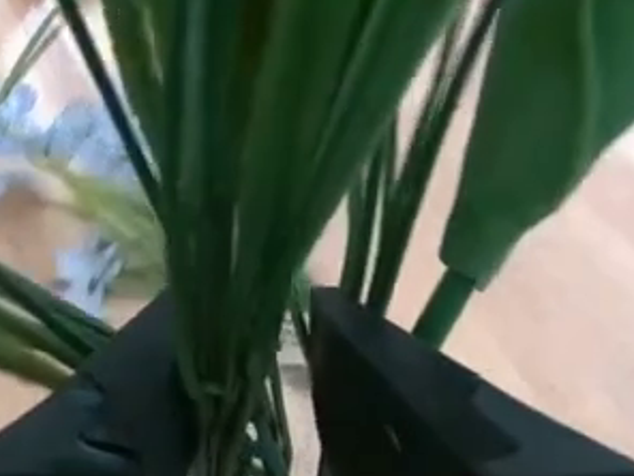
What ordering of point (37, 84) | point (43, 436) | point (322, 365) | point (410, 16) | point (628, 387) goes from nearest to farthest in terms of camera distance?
point (43, 436), point (410, 16), point (322, 365), point (628, 387), point (37, 84)

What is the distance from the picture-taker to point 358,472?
0.288 ft

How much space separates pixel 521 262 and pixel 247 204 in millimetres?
258

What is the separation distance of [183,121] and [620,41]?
0.215ft

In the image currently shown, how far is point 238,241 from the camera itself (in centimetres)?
8.6

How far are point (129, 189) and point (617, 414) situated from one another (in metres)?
0.218

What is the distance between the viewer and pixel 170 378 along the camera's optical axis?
0.075m

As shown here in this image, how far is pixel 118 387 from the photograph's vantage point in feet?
0.227

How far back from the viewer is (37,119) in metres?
0.360

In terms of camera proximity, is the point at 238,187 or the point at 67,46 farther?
the point at 67,46

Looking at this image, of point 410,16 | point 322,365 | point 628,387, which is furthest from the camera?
point 628,387

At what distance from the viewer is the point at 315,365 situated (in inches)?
4.01

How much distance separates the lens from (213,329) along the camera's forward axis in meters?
0.091

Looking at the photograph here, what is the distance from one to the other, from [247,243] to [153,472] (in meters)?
0.032

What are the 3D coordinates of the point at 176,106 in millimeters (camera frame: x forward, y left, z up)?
(80, 17, 16)

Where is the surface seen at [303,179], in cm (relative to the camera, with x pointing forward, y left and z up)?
(8.4, 0.2, 0.7)

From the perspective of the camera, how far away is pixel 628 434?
10.76 inches

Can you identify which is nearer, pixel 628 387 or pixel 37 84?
pixel 628 387

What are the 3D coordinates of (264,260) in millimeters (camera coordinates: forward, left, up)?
(88, 7, -3)

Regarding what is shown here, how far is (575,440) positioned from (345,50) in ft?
0.148

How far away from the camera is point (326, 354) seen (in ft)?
0.319

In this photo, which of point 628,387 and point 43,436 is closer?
point 43,436
